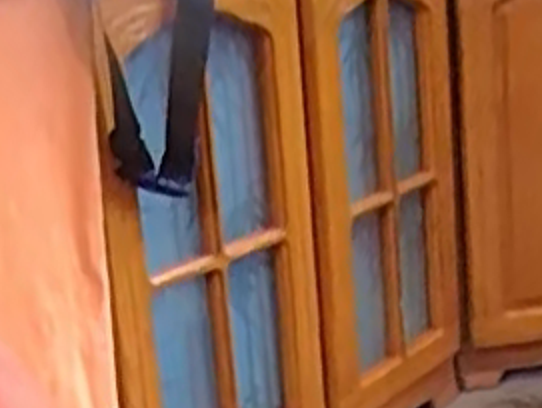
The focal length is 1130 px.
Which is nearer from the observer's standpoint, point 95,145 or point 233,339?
point 95,145

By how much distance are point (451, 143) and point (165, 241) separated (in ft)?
1.585

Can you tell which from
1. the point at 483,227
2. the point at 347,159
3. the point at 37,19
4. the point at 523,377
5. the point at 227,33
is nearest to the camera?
the point at 37,19

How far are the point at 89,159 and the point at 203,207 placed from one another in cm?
17.2

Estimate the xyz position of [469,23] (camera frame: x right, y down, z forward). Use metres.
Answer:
(0.257, -0.235, 1.463)

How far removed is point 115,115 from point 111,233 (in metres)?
0.112

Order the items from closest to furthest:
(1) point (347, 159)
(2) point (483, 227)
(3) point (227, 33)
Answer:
(3) point (227, 33)
(1) point (347, 159)
(2) point (483, 227)

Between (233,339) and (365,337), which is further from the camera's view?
(365,337)

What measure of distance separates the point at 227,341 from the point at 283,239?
0.131 metres

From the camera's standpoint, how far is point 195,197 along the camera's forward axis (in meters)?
1.180

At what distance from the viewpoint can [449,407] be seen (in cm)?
158.8

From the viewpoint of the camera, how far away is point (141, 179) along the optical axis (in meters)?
1.096

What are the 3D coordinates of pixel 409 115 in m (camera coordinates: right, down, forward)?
(0.177, -0.114, 1.446)

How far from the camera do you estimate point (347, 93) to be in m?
1.365

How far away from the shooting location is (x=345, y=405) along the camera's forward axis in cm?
141.2

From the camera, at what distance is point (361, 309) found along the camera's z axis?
141.2cm

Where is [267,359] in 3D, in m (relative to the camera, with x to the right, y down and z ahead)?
(-0.005, 0.182, 1.326)

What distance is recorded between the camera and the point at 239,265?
1282mm

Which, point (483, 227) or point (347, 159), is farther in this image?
point (483, 227)

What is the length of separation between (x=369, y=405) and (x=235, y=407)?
248 mm

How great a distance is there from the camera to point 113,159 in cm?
107.6

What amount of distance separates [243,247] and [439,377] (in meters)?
0.457

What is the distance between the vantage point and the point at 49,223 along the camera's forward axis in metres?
1.047
